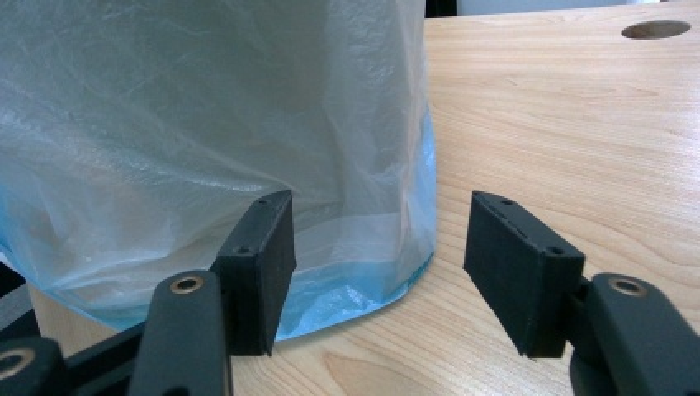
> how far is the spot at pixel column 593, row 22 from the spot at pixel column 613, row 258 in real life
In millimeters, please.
344
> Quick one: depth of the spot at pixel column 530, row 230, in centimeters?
7.8
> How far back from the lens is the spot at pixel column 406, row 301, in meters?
0.172
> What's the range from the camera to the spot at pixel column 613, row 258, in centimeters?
16.1
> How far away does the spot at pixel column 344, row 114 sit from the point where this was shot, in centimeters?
14.1
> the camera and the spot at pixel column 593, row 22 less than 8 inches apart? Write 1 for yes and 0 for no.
0
